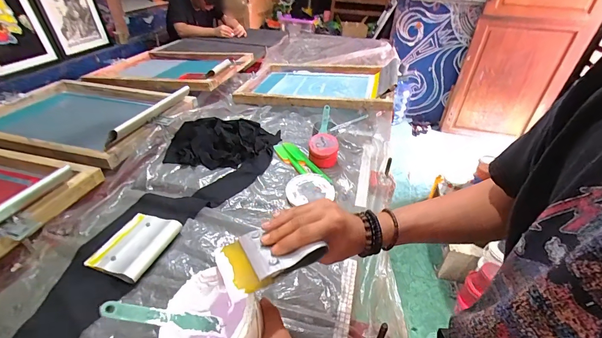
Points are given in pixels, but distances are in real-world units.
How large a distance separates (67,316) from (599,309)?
2.402 feet

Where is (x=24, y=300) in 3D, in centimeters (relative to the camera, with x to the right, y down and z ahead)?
(-52.6, 25.0, 56.4)

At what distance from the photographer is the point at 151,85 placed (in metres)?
1.337

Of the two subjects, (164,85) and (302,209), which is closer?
(302,209)

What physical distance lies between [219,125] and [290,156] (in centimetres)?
27.7

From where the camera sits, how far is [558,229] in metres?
0.227

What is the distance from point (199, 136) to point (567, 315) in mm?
962

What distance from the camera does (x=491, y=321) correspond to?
0.791 ft

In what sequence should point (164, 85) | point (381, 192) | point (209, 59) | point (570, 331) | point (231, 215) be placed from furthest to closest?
point (209, 59), point (164, 85), point (381, 192), point (231, 215), point (570, 331)

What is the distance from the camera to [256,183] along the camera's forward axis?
2.824 ft

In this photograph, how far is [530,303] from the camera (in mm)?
210

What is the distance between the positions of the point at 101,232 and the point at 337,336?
0.580 metres

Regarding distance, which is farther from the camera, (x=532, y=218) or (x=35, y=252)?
(x=35, y=252)

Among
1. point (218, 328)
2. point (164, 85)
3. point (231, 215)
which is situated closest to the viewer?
point (218, 328)

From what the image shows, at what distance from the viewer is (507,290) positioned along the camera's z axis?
0.908 feet

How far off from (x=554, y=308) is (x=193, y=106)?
1.279 meters

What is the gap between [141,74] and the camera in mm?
1838

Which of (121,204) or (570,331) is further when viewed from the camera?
(121,204)

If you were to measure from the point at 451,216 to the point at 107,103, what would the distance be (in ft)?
4.983

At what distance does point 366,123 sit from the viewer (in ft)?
3.741

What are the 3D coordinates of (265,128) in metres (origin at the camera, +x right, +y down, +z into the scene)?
(-0.138, -0.157, 1.144)

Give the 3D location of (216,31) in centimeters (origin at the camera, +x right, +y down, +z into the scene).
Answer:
(-68.4, -111.3, 239.1)

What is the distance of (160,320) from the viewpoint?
0.381 meters
